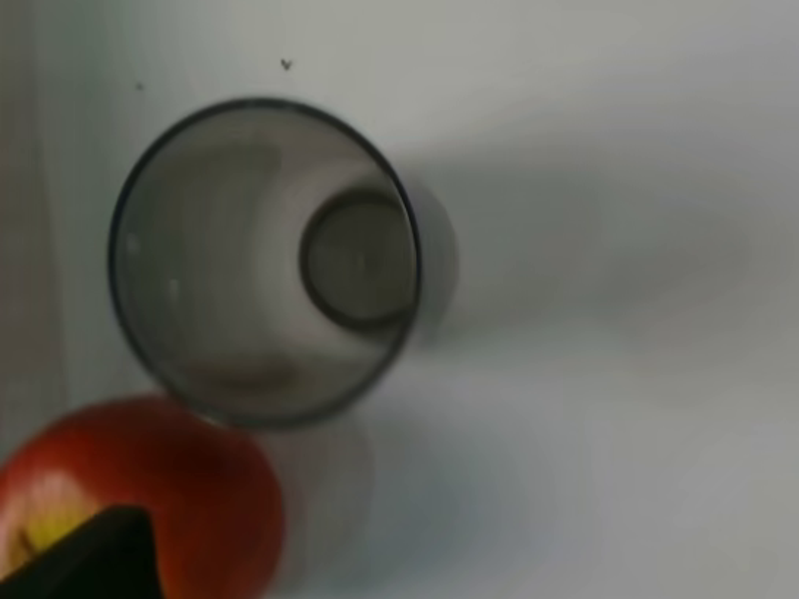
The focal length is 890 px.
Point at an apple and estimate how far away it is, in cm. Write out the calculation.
Position in the image: (203, 479)
Edges: (13, 456), (272, 573)
Apparent size = √((272 − 13)² + (573 − 456)²) = 284 px
True size ≈ 8.3 cm
Distance = focal length × true size ÷ apparent size = 890 × 8.3 ÷ 284 = 26.0 cm
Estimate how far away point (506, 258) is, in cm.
30.2
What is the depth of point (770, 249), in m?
0.293
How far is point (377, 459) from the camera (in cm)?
30.9
